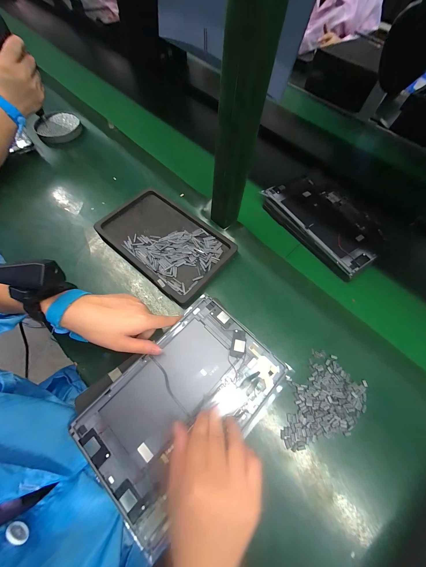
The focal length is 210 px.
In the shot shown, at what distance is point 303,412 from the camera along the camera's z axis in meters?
0.31

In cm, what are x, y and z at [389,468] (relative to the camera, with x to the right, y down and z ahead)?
(23.5, 24.7, 28.2)

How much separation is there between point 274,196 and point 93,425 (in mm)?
523

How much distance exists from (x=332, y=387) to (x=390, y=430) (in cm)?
8.7

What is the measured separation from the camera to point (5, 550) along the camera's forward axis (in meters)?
0.17

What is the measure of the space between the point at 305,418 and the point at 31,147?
761mm

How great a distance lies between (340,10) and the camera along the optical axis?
0.77 metres

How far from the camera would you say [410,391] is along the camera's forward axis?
0.31 metres

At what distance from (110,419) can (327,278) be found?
1.413 ft

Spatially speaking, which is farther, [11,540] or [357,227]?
[357,227]

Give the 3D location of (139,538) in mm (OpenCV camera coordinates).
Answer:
(-79, 276, 229)

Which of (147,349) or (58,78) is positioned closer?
(147,349)

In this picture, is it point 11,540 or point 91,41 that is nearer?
point 11,540

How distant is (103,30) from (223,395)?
1.27 metres

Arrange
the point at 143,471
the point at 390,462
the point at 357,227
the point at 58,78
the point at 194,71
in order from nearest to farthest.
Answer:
the point at 143,471 < the point at 390,462 < the point at 357,227 < the point at 58,78 < the point at 194,71

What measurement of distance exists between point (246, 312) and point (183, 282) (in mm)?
127

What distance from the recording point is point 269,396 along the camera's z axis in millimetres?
297

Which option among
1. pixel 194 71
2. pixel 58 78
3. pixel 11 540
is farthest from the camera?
pixel 194 71

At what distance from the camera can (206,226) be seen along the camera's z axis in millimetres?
431

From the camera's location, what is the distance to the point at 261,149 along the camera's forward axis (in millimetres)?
639

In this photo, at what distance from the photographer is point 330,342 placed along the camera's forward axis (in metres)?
0.36

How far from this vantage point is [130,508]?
0.782ft

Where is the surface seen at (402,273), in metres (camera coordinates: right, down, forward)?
(0.390, -0.021, 0.436)
